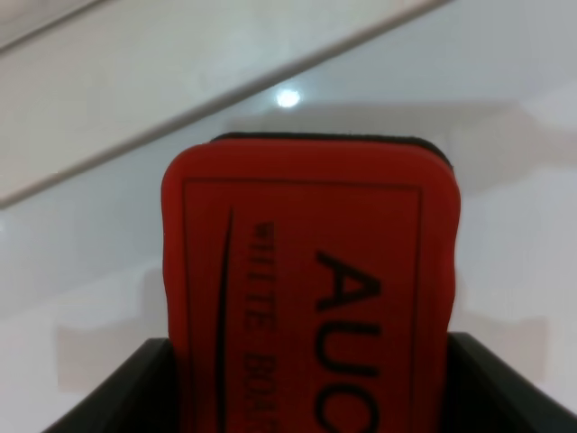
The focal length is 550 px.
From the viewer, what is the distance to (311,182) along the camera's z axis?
9.4cm

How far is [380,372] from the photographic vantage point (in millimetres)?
99

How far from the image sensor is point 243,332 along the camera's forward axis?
0.100 m

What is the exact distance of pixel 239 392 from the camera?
10.2 centimetres

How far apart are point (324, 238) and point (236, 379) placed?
0.103ft

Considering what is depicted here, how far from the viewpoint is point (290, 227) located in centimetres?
9.6

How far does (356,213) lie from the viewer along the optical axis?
0.309ft

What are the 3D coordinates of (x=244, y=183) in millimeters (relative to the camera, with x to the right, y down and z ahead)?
(-8, -6, 95)

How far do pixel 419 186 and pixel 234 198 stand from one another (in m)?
0.032

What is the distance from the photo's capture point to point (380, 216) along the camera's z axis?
0.308 ft

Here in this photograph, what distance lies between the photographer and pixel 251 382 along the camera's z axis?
0.102 meters

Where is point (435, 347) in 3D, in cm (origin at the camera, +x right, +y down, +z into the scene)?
(2.5, 2.3, 9.7)

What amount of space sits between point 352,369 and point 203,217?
3.8 cm

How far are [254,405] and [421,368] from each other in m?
0.031

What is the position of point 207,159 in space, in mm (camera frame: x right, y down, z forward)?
(-15, -11, 96)

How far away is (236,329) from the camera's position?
10.0cm

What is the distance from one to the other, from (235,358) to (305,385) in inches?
0.54
